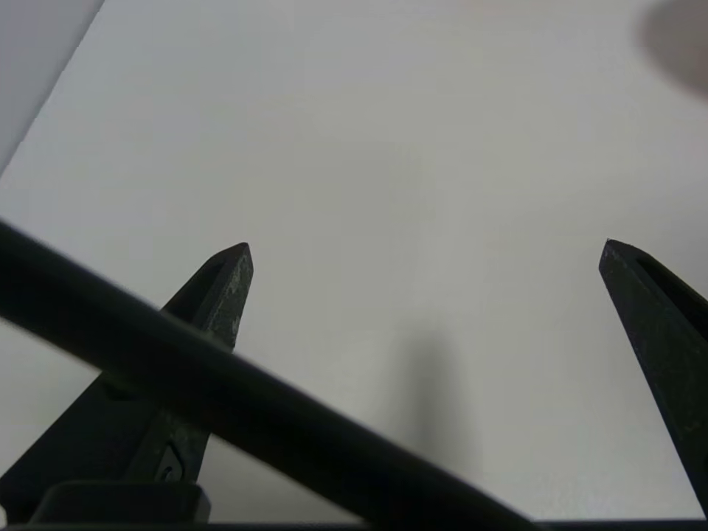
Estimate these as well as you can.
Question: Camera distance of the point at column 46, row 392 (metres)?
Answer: 0.225 metres

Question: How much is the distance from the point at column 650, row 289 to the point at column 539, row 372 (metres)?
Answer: 0.112 metres

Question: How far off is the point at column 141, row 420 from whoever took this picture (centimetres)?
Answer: 7.1 centimetres

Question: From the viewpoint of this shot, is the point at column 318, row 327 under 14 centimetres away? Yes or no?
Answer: no

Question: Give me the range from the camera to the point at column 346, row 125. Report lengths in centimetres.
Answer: 30.2 centimetres

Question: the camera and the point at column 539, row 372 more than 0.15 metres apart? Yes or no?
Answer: yes

